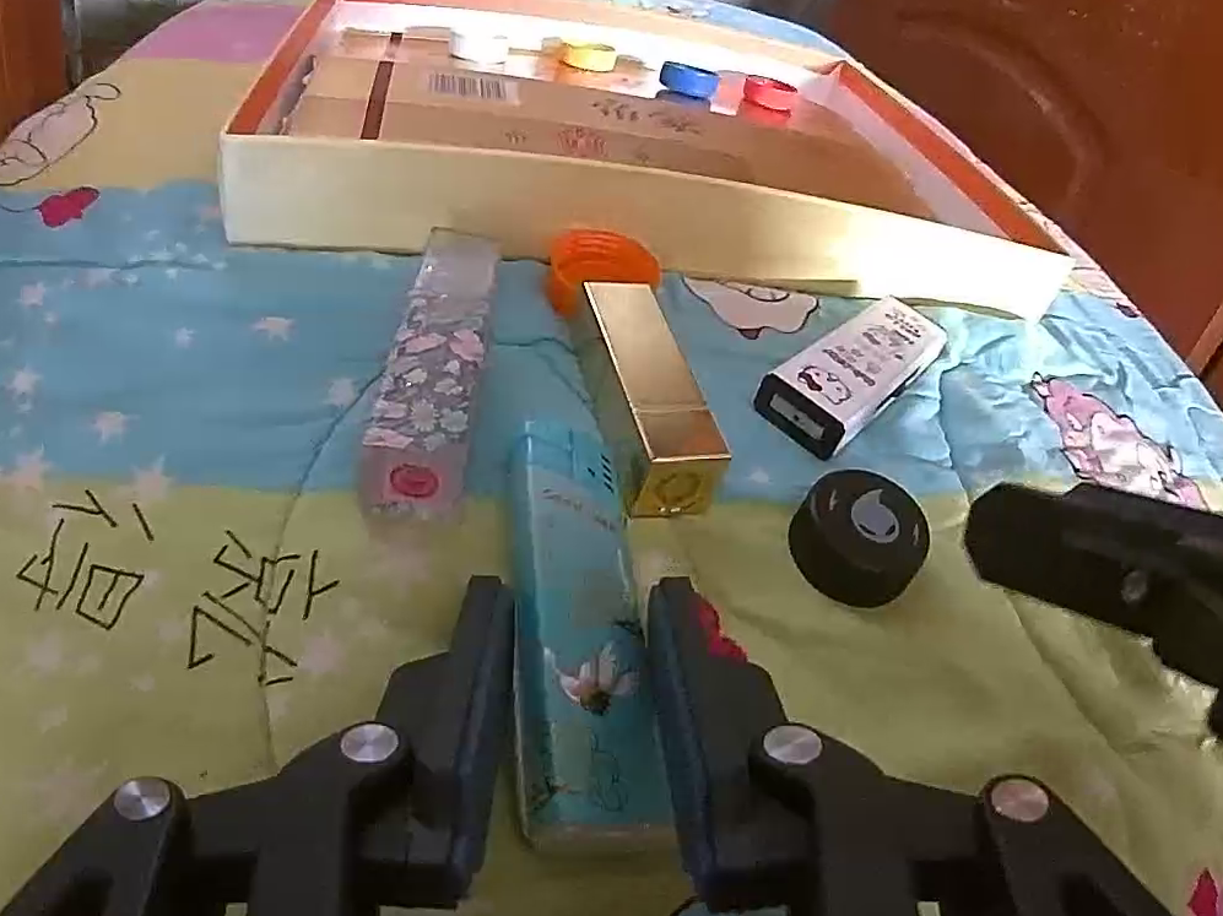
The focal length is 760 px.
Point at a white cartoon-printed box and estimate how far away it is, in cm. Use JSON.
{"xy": [849, 377], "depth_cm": 18.8}
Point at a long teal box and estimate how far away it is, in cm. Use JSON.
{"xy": [573, 530], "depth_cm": 13.3}
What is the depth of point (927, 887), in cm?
6.2
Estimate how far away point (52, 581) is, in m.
0.11
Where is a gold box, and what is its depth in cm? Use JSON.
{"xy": [651, 395], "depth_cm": 15.8}
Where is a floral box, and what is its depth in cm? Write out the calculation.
Pixel: (432, 384)
Edge pixels: (383, 370), (479, 385)
Size in the image = √((479 - 383)² + (385 - 370)²) = 97 px
True size ≈ 1.9 cm
Distance from the camera = focal length · true size / size in the image = 760 · 1.9 / 97 = 14.9 cm
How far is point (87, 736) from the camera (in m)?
0.09
